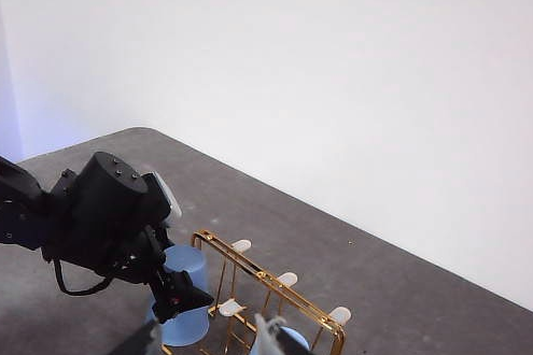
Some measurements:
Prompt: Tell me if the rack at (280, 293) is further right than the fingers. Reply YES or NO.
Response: YES.

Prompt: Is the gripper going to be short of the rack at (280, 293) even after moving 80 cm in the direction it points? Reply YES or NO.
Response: NO.

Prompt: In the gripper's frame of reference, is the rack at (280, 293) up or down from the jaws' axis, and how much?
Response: 18.1 cm down.

